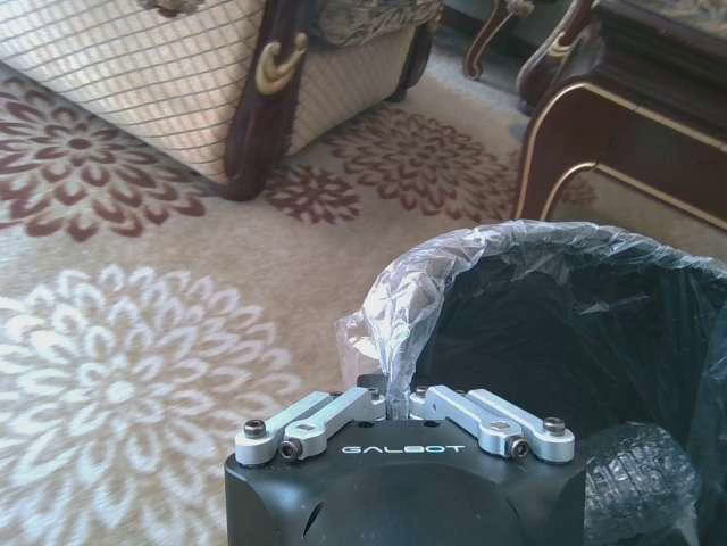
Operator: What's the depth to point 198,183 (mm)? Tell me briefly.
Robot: The scene depth at point 198,183 is 880 mm.
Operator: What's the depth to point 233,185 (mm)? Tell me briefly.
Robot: The scene depth at point 233,185 is 830 mm.
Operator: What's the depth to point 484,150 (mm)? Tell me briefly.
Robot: The scene depth at point 484,150 is 1403 mm.
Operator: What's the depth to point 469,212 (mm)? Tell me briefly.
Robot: The scene depth at point 469,212 is 1105 mm.
